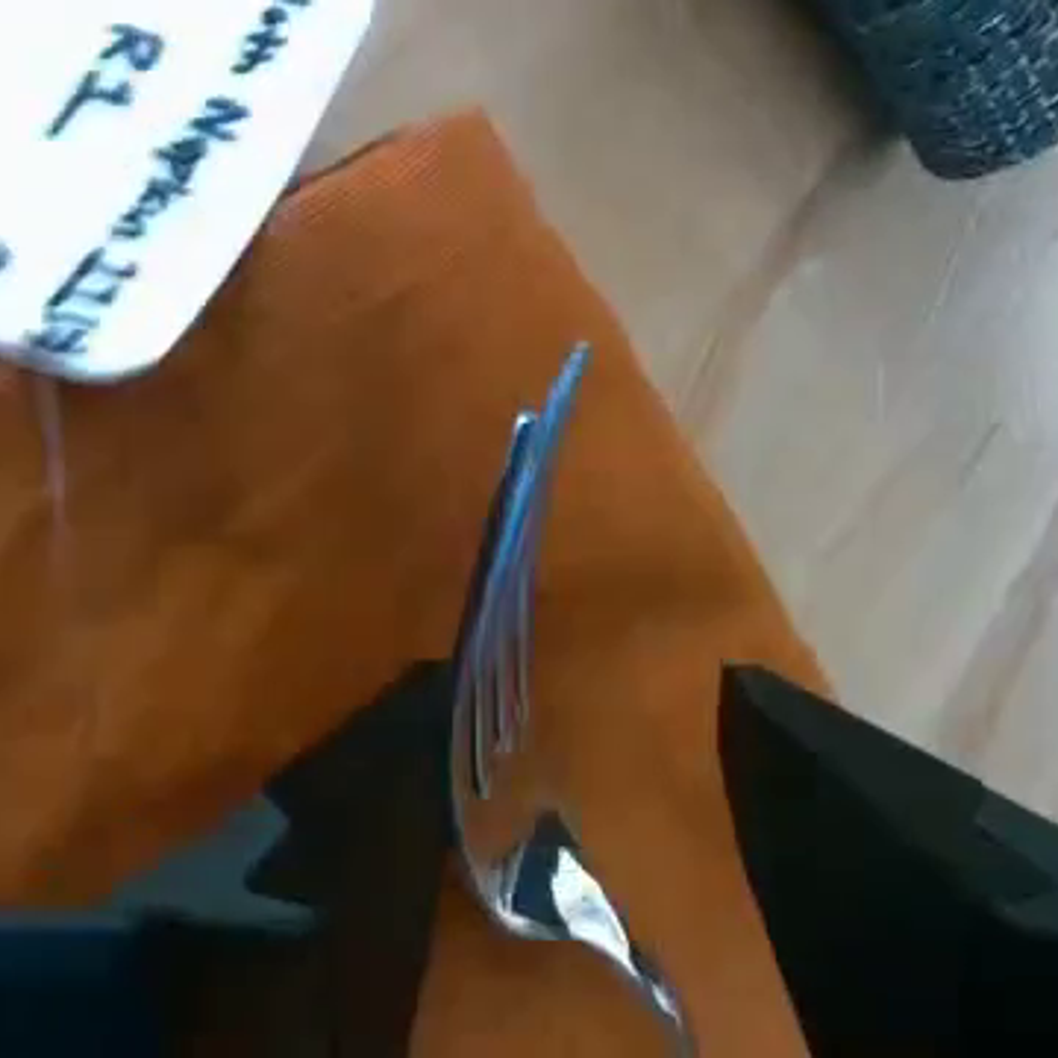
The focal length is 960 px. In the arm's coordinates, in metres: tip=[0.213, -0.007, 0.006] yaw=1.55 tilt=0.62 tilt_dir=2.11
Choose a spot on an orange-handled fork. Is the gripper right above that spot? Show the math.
Orange-handled fork: pixel (495, 636)
Where the gripper would land: (531, 688)
Gap right in the image ≈ -0.006 m
Gap up in the image ≈ 0.007 m
Image right, in the arm's axes = (cos(yaw), sin(yaw)) = (cos(1.55), sin(1.55)) = (0.021, 1.000)
Image up, in the arm's axes = (-sin(yaw), cos(yaw)) = (-1.000, 0.021)
Move = gap right × image right + gap up × image up = -0.006 × (0.021, 1.000) + 0.007 × (-1.000, 0.021) = (-0.007, -0.006) m
Goal = tip + move = (0.213, -0.007) + (-0.007, -0.006) = (0.206, -0.013) m
Distance to move = √((-0.007)² + (-0.006)²) = 0.009 m
Lined up (within 0.02 m)? 0.009 < 0.02, so yes
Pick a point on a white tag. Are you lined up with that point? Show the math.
White tag: pixel (77, 177)
Where the gripper would land: (531, 688)
Gap right in the image ≈ -0.052 m
Gap up in the image ≈ 0.054 m
Image right, in the arm's axes = (cos(yaw), sin(yaw)) = (cos(1.55), sin(1.55)) = (0.021, 1.000)
Image up, in the arm's axes = (-sin(yaw), cos(yaw)) = (-1.000, 0.021)
Move = gap right × image right + gap up × image up = -0.052 × (0.021, 1.000) + 0.054 × (-1.000, 0.021) = (-0.055, -0.051) m
Goal = tip + move = (0.213, -0.007) + (-0.055, -0.051) = (0.158, -0.058) m
Distance to move = √((-0.055)² + (-0.051)²) = 0.075 m
Lined up (within 0.02 m)? 0.075 ≥ 0.02, so no
